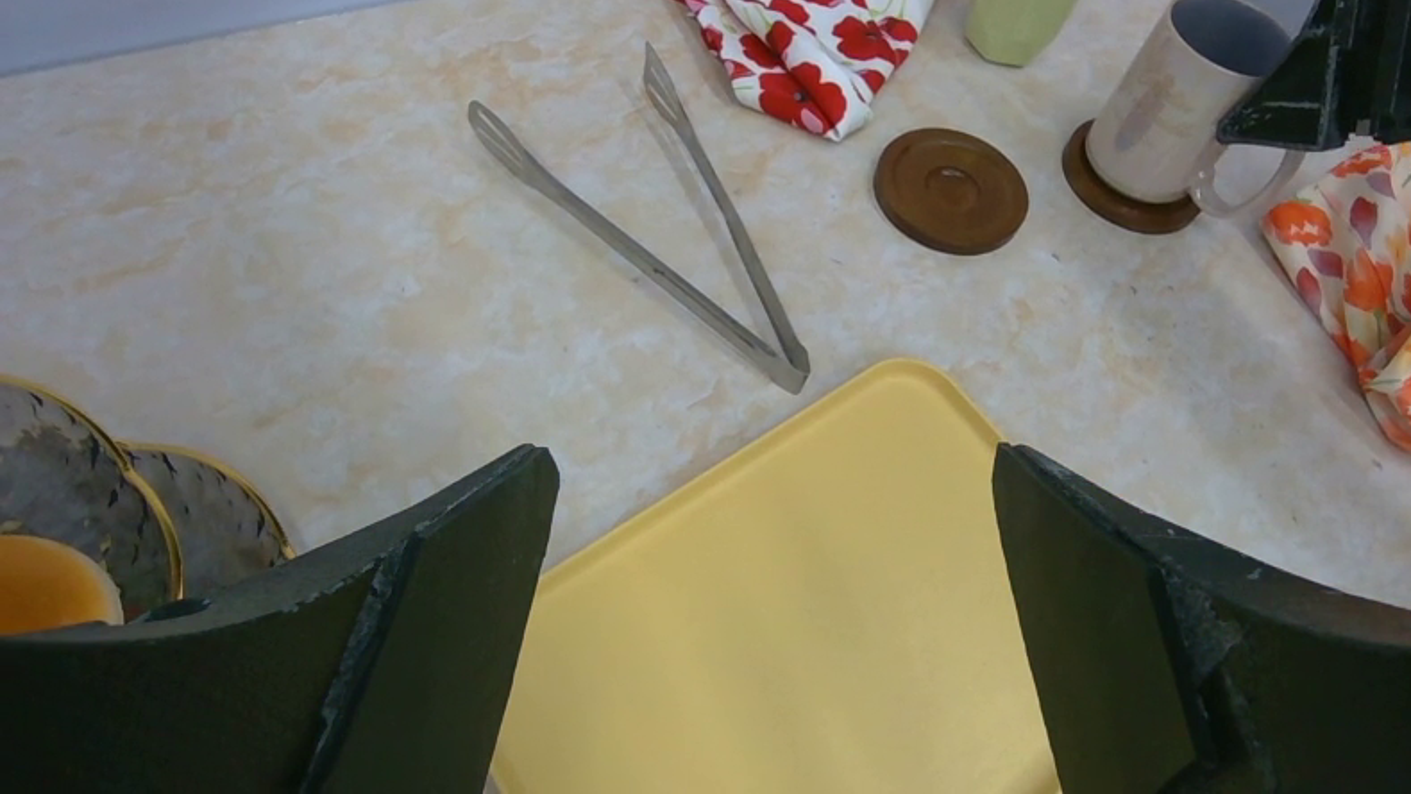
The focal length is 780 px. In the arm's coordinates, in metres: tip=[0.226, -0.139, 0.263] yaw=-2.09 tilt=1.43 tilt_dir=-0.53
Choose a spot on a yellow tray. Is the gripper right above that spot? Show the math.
Yellow tray: at (771, 651)
Where the gripper would land: (705, 689)
Gap right in the image: about 0.031 m
Gap up in the image: about 0.018 m
Image right, in the arm's axes = (cos(yaw), sin(yaw)) = (cos(-2.09), sin(-2.09)) = (-0.496, -0.868)
Image up, in the arm's axes = (-sin(yaw), cos(yaw)) = (0.868, -0.496)
Move = gap right * image right + gap up * image up = 0.031 * (-0.496, -0.868) + 0.018 * (0.868, -0.496) = (0.000, -0.036) m
Goal = tip + move = (0.226, -0.139) + (0.000, -0.036) = (0.226, -0.175) m
Distance to move = sqrt(0.000^2 + (-0.036)^2) = 0.036 m
Lined up (within 0.02 m)? 0.036 >= 0.02, so no
